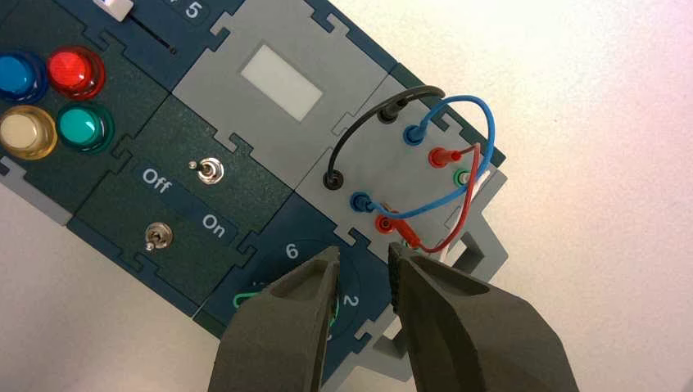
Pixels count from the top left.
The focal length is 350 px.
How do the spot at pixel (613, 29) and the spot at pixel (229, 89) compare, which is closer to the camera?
the spot at pixel (229, 89)
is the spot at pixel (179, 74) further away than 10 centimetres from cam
yep
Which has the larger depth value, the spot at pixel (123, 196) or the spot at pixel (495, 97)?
the spot at pixel (495, 97)
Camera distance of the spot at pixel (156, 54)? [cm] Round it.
22 centimetres
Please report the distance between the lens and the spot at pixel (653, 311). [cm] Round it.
35 centimetres
